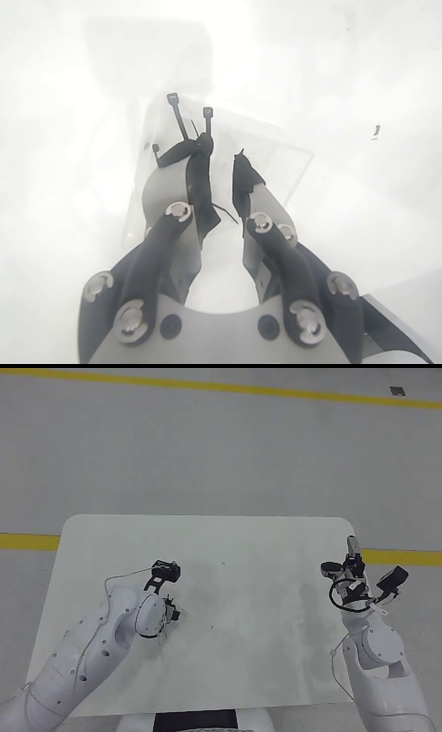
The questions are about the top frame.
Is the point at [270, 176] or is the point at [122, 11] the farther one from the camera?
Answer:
The point at [270, 176], it's more distant.
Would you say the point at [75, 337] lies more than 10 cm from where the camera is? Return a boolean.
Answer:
true
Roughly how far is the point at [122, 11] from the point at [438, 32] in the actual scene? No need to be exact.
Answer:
Looks like 20 cm.
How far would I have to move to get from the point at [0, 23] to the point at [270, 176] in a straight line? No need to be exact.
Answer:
roughly 19 cm
